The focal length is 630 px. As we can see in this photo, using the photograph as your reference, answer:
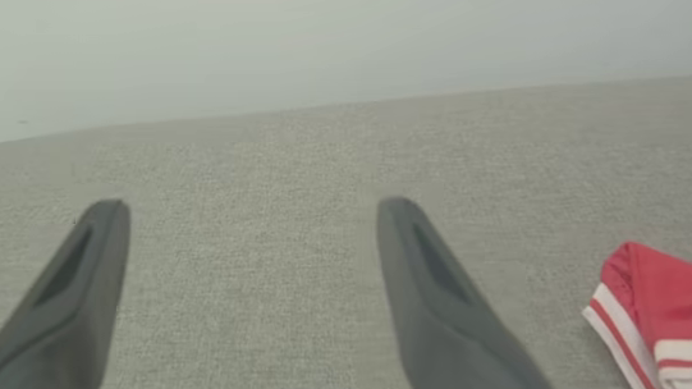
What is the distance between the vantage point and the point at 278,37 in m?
0.642

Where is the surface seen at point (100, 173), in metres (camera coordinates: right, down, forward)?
(-0.171, -0.015, 0.418)

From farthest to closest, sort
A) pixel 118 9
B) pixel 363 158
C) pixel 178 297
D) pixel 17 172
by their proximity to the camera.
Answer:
pixel 118 9 > pixel 17 172 > pixel 363 158 > pixel 178 297

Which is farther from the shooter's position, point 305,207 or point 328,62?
point 328,62

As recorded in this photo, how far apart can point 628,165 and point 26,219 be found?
0.357 metres

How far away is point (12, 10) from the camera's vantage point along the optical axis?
0.626 meters

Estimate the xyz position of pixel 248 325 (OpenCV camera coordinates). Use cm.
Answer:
(-4.3, 5.8, 27.6)

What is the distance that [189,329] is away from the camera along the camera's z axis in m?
0.276

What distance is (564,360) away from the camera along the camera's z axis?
24.8 cm

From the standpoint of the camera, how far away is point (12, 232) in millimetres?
363

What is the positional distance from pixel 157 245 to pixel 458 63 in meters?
0.427

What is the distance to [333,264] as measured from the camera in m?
0.305

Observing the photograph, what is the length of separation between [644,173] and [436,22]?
1.110 ft

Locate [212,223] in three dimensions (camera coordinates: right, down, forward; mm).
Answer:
(-75, 16, 344)

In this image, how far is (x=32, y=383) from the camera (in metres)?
0.071

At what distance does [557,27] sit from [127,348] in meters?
0.538

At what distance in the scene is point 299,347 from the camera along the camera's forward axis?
0.861 feet

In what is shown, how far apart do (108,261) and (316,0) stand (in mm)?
570

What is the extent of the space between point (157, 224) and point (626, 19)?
1.697ft

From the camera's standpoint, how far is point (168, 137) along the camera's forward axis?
1.521 feet

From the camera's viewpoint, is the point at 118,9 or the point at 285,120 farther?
the point at 118,9

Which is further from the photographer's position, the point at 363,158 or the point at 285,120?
the point at 285,120

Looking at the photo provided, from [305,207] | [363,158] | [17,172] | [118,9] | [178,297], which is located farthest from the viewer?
[118,9]
